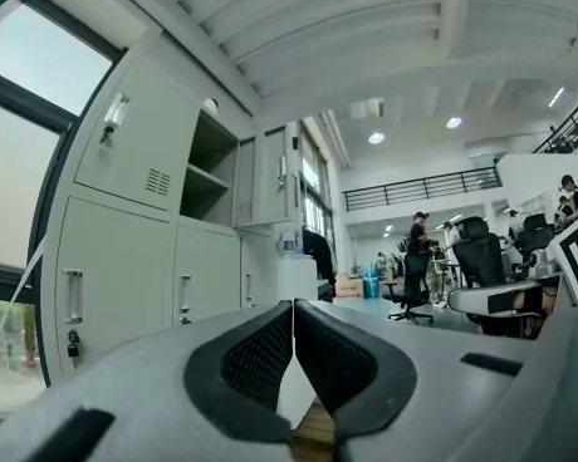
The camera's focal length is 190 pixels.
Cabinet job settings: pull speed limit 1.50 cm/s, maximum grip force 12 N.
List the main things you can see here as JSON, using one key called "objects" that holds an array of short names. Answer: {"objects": ["metal cabinet", "gripper", "office chairs", "people", "water bottle", "window", "railing", "ceiling lights"]}
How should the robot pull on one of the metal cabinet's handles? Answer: Close the fingers around the upright bar of the handle and pull gently, making sure the door isn't locked first.
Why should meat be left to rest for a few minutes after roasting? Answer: Resting lets the juices settle back through the meat, so less runs out when it is cut.
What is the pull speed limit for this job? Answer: 1.50 cm/s
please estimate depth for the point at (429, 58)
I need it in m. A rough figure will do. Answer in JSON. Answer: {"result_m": 1.0}
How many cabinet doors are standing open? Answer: One cabinet door is standing open.
